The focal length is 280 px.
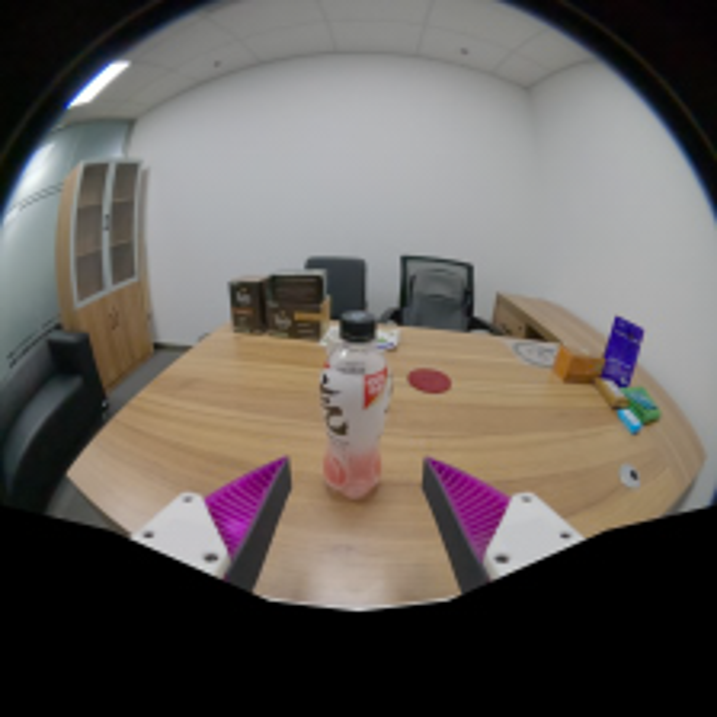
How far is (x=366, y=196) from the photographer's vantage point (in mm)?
1605

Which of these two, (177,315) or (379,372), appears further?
(177,315)

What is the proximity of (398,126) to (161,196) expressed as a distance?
1.97m

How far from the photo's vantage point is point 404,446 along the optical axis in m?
0.39

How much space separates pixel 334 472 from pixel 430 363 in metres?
0.41

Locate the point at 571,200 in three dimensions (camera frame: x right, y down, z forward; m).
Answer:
(1.298, -0.963, 1.097)

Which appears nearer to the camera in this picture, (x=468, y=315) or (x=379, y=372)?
(x=379, y=372)

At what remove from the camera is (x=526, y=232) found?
5.169 feet

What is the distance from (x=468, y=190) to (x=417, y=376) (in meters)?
1.61

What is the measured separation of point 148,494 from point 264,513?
30.1 centimetres

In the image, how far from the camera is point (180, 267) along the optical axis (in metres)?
1.88

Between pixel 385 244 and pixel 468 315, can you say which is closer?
pixel 468 315

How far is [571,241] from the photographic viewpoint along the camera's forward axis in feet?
3.96

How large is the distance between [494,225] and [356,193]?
0.95m

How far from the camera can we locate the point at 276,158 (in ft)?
4.93

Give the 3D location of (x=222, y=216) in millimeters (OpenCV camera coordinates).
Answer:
(-1009, -1046, 1695)

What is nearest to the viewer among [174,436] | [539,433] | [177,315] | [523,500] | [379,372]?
[523,500]

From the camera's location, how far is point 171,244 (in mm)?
1796

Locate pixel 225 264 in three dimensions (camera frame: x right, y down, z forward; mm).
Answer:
(-1002, -703, 1854)

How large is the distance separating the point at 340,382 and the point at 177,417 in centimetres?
35.0

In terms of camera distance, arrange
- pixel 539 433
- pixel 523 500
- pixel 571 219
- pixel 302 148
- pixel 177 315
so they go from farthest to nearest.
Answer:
pixel 177 315 → pixel 302 148 → pixel 571 219 → pixel 539 433 → pixel 523 500

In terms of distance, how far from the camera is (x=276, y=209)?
1671 mm

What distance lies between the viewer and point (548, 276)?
1.53 meters
